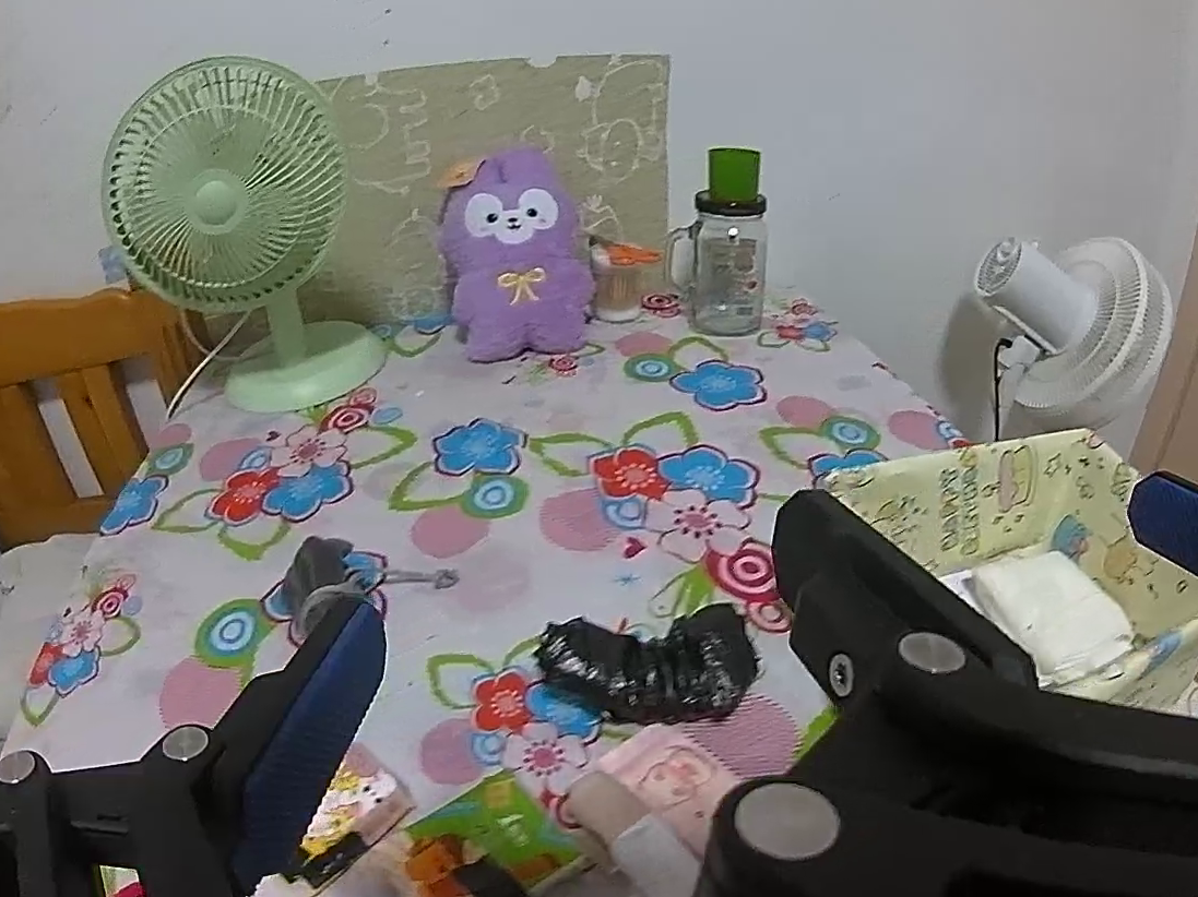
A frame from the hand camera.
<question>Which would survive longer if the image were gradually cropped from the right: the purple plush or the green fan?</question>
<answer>the green fan</answer>
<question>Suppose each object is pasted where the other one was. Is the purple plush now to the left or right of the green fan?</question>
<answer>left</answer>
